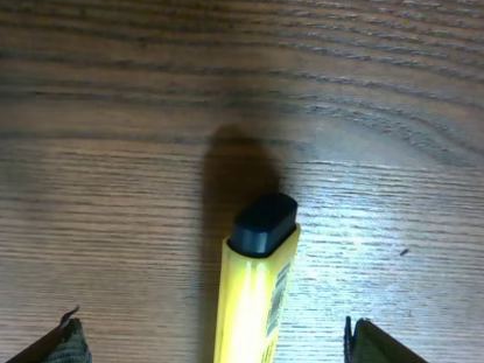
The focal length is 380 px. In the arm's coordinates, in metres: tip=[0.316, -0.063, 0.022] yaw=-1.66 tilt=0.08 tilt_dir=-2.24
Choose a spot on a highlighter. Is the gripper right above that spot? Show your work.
Highlighter: pixel (251, 318)
Where the gripper would land: (216, 304)
Offset right in the image ≈ 0.009 m
Offset up in the image ≈ -0.001 m
Image right, in the arm's axes = (cos(yaw), sin(yaw)) = (cos(-1.66), sin(-1.66)) = (-0.089, -0.996)
Image up, in the arm's axes = (-sin(yaw), cos(yaw)) = (0.996, -0.089)
Move = offset right × image right + offset up × image up = 0.009 × (-0.089, -0.996) + (-0.001) × (0.996, -0.089) = (-0.002, -0.009) m
New position = tip + move = (0.316, -0.063) + (-0.002, -0.009) = (0.314, -0.072) m
Distance to move = √((-0.002)² + (-0.009)²) = 0.009 m
Lined up (within 0.02 m)? 0.009 < 0.02, so yes
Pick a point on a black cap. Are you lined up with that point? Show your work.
Black cap: pixel (265, 224)
Where the gripper would land: (216, 304)
Offset right in the image ≈ 0.012 m
Offset up in the image ≈ 0.025 m
Image right, in the arm's axes = (cos(yaw), sin(yaw)) = (cos(-1.66), sin(-1.66)) = (-0.089, -0.996)
Image up, in the arm's axes = (-sin(yaw), cos(yaw)) = (0.996, -0.089)
Move = offset right × image right + offset up × image up = 0.012 × (-0.089, -0.996) + 0.025 × (0.996, -0.089) = (0.024, -0.014) m
New position = tip + move = (0.316, -0.063) + (0.024, -0.014) = (0.340, -0.077) m
Distance to move = √(0.024² + (-0.014)²) = 0.028 m
Lined up (within 0.02 m)? 0.028 ≥ 0.02, so no
